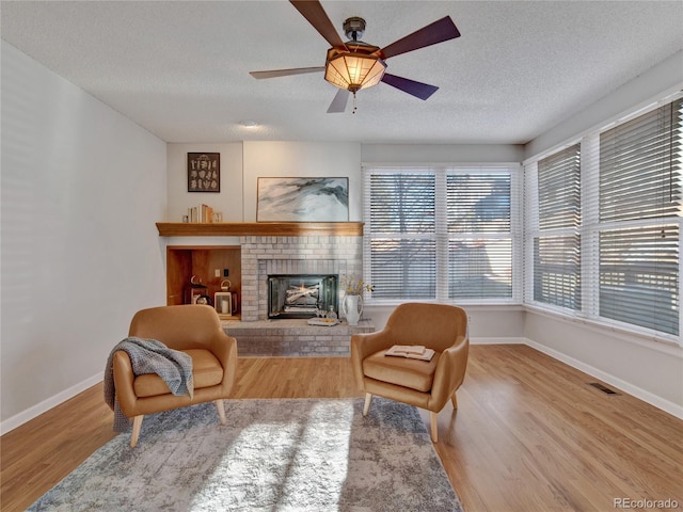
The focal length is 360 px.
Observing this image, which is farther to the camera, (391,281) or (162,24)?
(391,281)

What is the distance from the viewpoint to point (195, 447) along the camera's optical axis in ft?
7.50

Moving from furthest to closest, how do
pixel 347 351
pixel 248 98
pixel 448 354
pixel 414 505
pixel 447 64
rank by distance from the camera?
pixel 347 351
pixel 248 98
pixel 447 64
pixel 448 354
pixel 414 505

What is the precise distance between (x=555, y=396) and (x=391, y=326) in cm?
156

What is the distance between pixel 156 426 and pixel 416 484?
73.0 inches

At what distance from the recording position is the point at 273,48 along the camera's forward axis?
2607mm

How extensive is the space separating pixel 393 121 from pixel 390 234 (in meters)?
1.53

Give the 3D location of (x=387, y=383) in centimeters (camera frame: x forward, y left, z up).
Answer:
(256, -33, -91)

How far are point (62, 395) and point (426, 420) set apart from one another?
9.96 feet

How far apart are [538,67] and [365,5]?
163 cm

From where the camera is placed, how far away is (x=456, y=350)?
2430mm

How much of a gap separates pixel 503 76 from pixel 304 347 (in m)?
3.47

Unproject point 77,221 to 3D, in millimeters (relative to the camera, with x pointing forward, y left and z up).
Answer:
(3262, 2410, 316)

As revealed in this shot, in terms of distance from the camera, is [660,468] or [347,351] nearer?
[660,468]

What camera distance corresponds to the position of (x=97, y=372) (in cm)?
352

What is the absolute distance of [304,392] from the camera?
3232 mm

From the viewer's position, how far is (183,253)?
5215 mm

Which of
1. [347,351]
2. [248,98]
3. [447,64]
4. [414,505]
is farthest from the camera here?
[347,351]

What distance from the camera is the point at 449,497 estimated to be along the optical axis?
1.82 m

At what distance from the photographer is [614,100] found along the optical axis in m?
3.34

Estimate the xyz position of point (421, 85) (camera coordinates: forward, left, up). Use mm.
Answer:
(2387, -531, 1137)

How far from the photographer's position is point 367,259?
4941 millimetres
